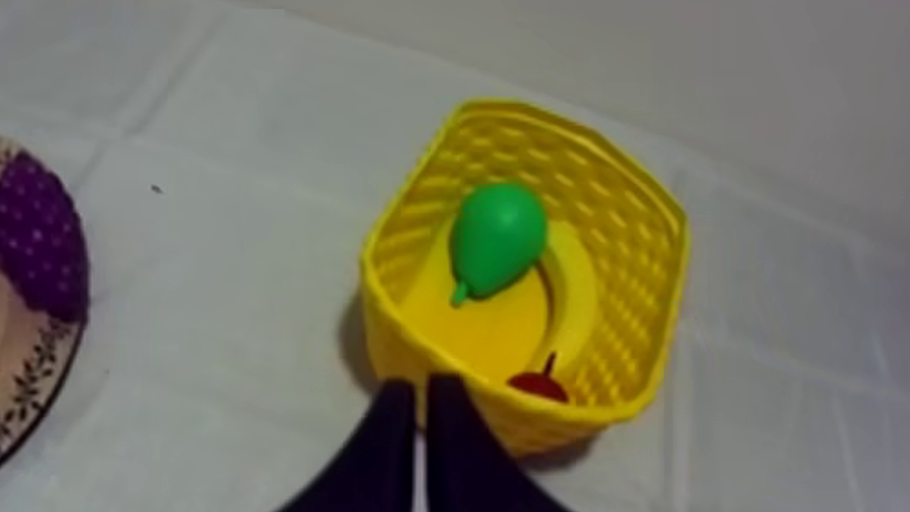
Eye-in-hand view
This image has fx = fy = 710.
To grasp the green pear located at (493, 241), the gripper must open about 6.4 centimeters.
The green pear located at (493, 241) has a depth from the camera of 46.7 centimeters.
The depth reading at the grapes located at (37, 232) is 36.4 centimeters.
